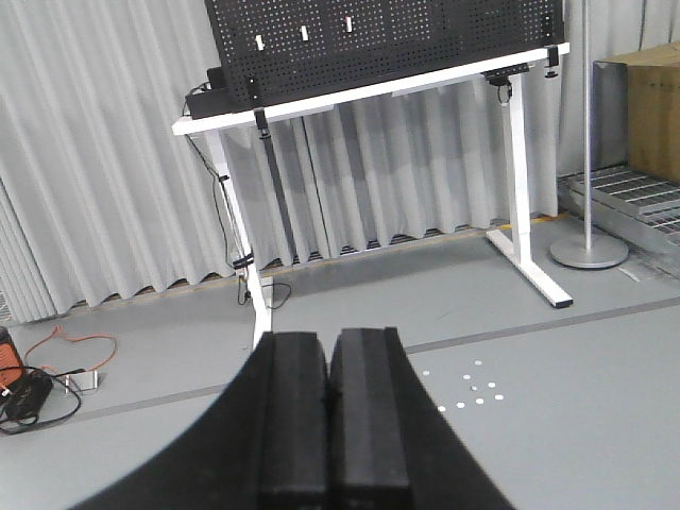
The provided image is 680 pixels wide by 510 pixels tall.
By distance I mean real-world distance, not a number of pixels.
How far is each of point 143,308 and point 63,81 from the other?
1.011 meters

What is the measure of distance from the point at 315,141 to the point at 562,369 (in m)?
1.289

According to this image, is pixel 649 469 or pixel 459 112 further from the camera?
pixel 459 112

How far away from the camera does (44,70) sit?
6.894 ft

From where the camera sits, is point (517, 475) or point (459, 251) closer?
point (517, 475)

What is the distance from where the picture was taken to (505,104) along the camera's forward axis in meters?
1.804

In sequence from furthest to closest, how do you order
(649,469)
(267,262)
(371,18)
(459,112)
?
(267,262) > (459,112) > (371,18) > (649,469)

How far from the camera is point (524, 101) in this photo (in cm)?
229.4

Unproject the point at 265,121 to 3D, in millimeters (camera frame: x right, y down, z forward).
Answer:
(-181, -321, 1508)

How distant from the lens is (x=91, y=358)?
2.032 meters

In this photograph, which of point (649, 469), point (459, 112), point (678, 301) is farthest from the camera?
point (459, 112)

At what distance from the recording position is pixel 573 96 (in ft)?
7.904

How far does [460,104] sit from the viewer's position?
2.254 metres

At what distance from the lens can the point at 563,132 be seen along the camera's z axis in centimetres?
247.7

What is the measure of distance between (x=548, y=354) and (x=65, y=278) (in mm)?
2048

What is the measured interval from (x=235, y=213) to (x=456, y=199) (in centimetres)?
108.3

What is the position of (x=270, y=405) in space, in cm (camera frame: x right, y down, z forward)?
(-1.0, 3.0, 9.2)

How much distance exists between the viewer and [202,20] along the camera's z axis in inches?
81.32

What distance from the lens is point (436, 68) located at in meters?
1.529

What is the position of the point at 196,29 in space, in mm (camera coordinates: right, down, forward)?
(-521, -805, 2079)

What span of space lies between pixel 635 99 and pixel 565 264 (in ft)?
2.482

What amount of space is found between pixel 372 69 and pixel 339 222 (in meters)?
0.983

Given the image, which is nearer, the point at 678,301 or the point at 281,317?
the point at 678,301
